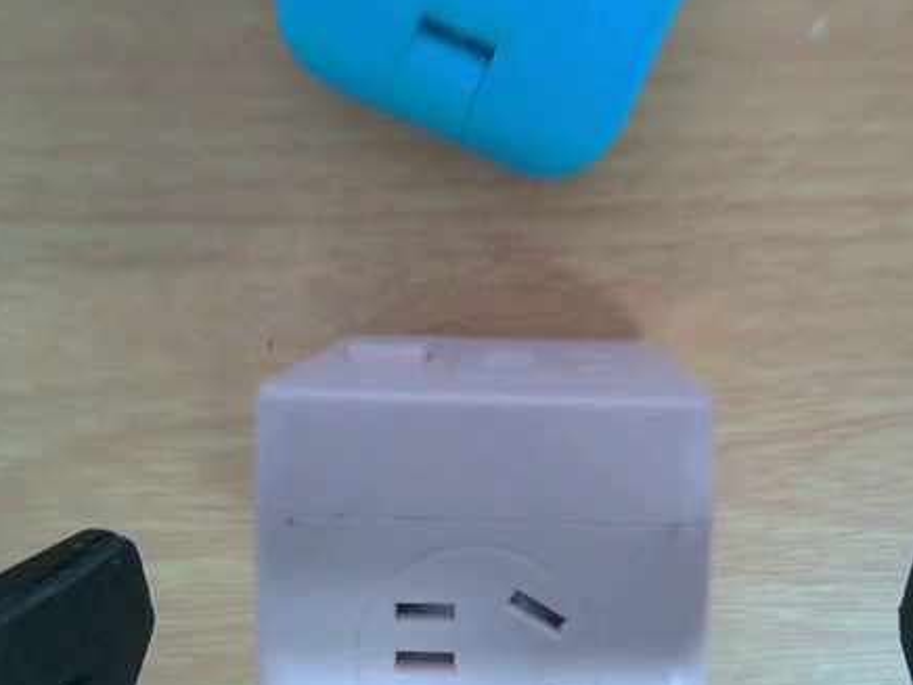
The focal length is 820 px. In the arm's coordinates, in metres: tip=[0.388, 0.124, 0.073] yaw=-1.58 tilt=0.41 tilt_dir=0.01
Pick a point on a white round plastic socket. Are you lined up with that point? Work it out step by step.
White round plastic socket: at (474, 646)
Where the gripper would land: (527, 559)
Gap right in the picture ≈ -0.007 m
Gap up in the picture ≈ -0.012 m
Picture right, in the arm's axes = (cos(yaw), sin(yaw)) = (cos(-1.58), sin(-1.58)) = (-0.009, -1.000)
Picture up, in the arm's axes = (-sin(yaw), cos(yaw)) = (1.000, -0.009)
Move = gap right × picture right + gap up × picture up = -0.007 × (-0.009, -1.000) + (-0.012) × (1.000, -0.009) = (-0.012, 0.007) m
Target = tip + move = (0.388, 0.124) + (-0.012, 0.007) = (0.376, 0.131) m
Length of the move = √((-0.012)² + 0.007²) = 0.014 m
Lined up (within 0.02 m)? 0.014 < 0.02, so yes
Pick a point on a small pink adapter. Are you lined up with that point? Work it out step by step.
Small pink adapter: at (488, 510)
Where the gripper would land: (527, 559)
Gap right in the picture ≈ -0.005 m
Gap up in the picture ≈ 0.006 m
Picture right, in the arm's axes = (cos(yaw), sin(yaw)) = (cos(-1.58), sin(-1.58)) = (-0.009, -1.000)
Picture up, in the arm's axes = (-sin(yaw), cos(yaw)) = (1.000, -0.009)
Move = gap right × picture right + gap up × picture up = -0.005 × (-0.009, -1.000) + 0.006 × (1.000, -0.009) = (0.006, 0.005) m
Target = tip + move = (0.388, 0.124) + (0.006, 0.005) = (0.394, 0.129) m
Length of the move = √(0.006² + 0.005²) = 0.008 m
Lined up (within 0.02 m)? 0.008 < 0.02, so yes
